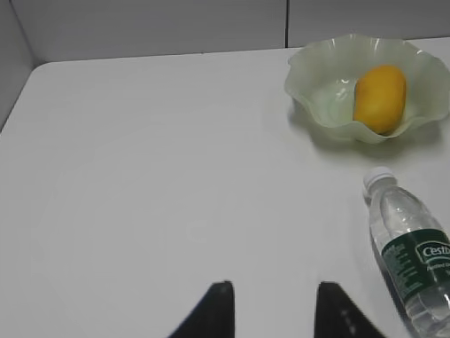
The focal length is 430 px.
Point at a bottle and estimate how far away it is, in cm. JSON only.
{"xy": [442, 299], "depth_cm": 34.0}
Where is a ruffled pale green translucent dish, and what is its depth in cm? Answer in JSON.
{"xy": [326, 70], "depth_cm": 61.0}
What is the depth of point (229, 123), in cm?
56.8
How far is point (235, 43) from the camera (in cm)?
69.1
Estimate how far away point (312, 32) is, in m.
0.694
